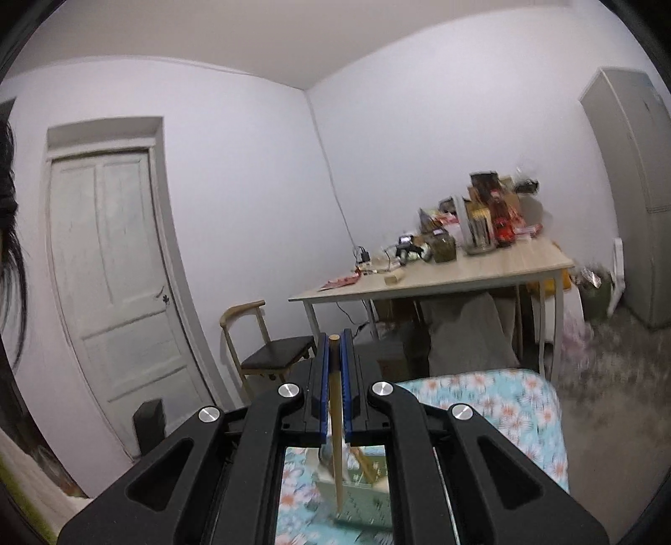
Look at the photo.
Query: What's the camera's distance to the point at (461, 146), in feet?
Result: 5.6
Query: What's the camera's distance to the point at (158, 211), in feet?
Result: 4.5
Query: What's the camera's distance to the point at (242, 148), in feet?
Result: 5.7
